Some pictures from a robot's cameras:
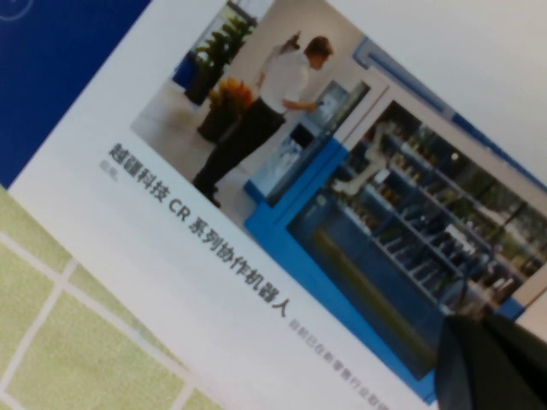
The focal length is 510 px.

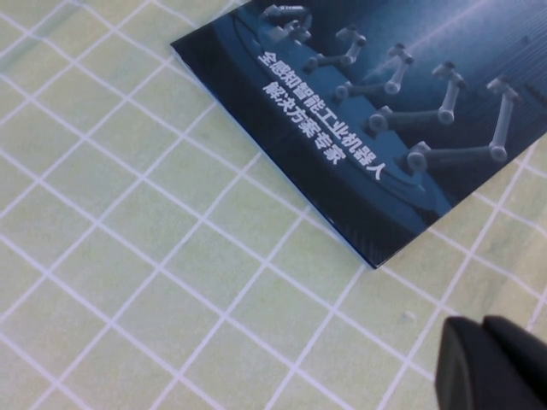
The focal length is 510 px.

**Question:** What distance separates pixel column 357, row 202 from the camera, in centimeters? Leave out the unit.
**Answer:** 32.6

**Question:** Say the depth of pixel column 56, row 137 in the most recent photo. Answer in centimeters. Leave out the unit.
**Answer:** 33.5

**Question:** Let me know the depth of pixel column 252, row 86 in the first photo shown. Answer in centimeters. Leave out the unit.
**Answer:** 13.7

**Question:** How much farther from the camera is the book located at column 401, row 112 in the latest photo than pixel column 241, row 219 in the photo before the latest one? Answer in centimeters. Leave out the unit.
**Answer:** 21.8

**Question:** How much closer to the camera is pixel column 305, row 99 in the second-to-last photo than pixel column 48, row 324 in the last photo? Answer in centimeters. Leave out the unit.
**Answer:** 15.3

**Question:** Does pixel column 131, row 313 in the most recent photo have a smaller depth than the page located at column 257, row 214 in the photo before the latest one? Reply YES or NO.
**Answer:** NO

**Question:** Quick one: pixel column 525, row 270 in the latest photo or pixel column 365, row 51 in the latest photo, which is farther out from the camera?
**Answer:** pixel column 365, row 51 in the latest photo

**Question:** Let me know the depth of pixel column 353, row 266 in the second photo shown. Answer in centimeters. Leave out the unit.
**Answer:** 30.9

